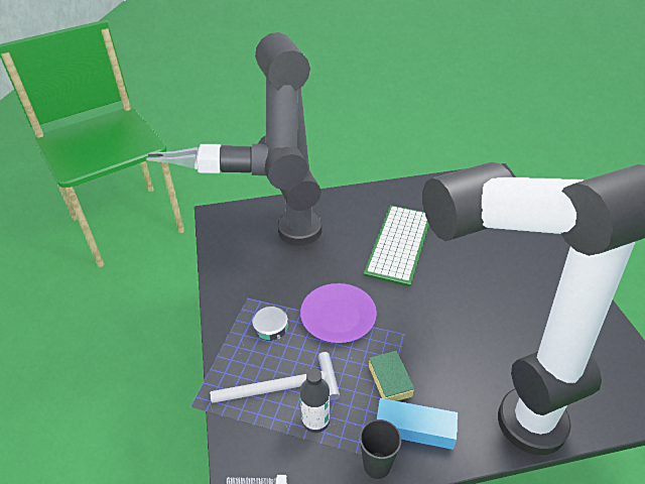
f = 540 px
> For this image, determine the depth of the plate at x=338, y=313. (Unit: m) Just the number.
1.37
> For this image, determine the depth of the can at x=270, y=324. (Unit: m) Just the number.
1.30
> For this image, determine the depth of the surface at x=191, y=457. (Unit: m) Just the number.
1.74
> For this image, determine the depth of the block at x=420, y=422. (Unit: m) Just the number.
1.10
